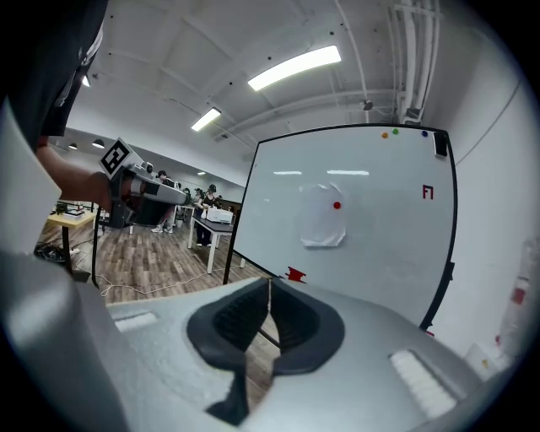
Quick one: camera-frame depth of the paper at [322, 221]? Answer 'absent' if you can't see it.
574 mm.

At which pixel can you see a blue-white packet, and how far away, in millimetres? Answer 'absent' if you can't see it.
absent

